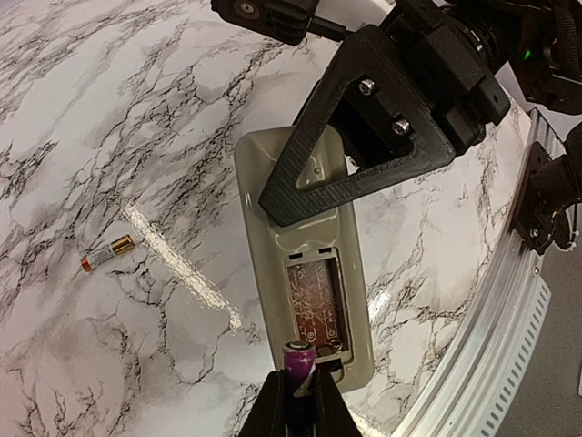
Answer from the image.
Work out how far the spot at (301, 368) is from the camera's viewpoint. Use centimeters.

8.6

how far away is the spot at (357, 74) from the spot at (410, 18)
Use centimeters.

3.2

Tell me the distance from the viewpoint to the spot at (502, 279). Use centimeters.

28.2

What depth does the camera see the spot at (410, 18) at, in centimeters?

9.5

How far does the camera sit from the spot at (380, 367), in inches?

8.8

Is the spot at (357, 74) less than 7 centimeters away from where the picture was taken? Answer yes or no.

no

